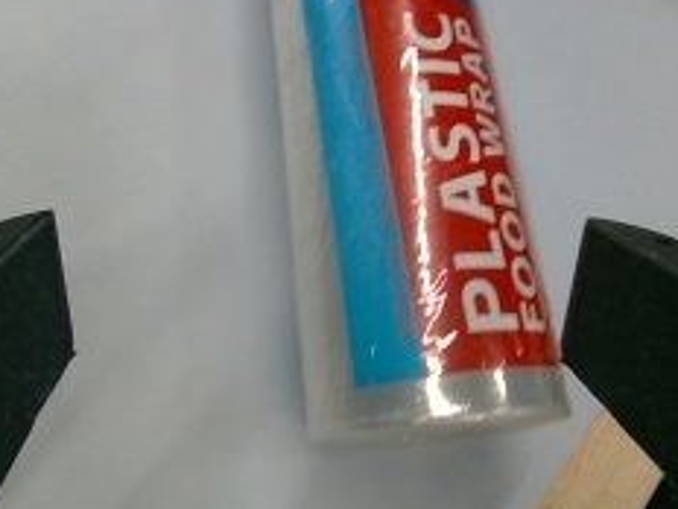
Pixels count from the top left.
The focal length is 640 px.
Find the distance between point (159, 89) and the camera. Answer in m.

Close to 0.206 m.

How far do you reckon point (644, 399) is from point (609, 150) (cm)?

Roughly 15.6 cm in a straight line.

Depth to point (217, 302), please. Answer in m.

Depth: 0.185 m.

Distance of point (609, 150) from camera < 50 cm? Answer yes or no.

Yes.

